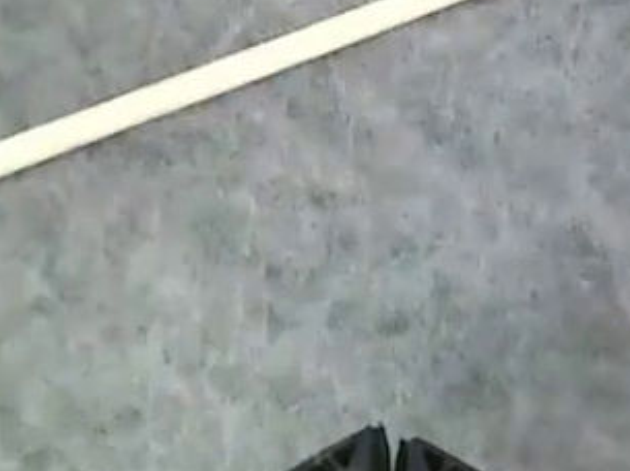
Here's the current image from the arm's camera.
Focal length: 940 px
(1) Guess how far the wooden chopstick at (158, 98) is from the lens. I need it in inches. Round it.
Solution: Maybe 7in.
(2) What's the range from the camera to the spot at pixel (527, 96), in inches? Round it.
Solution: Around 7in.
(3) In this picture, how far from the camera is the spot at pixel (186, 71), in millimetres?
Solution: 183mm.
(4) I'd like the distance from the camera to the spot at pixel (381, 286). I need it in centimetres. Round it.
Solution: Roughly 18cm from the viewpoint.
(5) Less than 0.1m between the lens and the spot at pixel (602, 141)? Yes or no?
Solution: No
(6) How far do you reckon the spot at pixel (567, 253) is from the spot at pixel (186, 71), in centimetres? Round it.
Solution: Roughly 8cm in a straight line.
